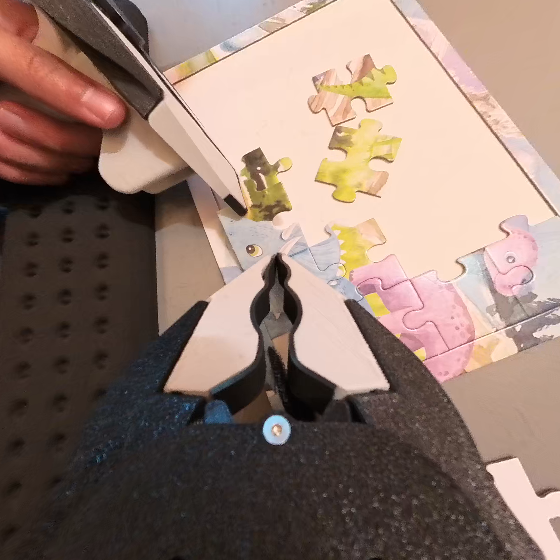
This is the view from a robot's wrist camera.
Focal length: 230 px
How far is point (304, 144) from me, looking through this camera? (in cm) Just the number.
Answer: 17.4
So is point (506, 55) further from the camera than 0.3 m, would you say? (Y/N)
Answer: N
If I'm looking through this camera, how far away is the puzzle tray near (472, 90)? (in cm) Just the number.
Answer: 16.1
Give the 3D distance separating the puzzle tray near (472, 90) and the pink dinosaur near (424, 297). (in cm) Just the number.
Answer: 14.8
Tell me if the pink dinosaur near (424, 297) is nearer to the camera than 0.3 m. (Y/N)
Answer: Y
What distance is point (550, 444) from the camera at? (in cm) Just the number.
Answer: 12.2
